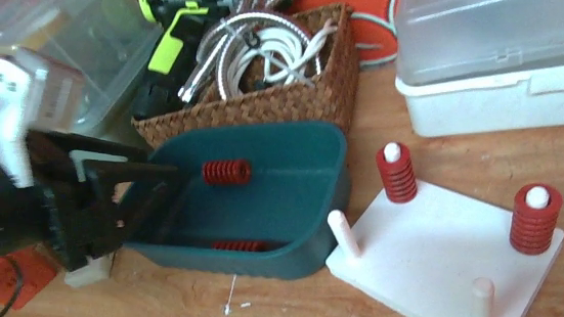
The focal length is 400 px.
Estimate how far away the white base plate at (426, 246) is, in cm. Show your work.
True size ~ 15.9 cm
Edge pixels: (366, 210), (531, 300)
Size in the image = sqrt((531 - 366)**2 + (300 - 210)**2) = 188 px
Depth = focal length * true size / size in the image = 400 * 15.9 / 188 = 33.8 cm
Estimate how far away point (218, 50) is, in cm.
45.8
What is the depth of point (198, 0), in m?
0.488
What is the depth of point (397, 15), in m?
0.353
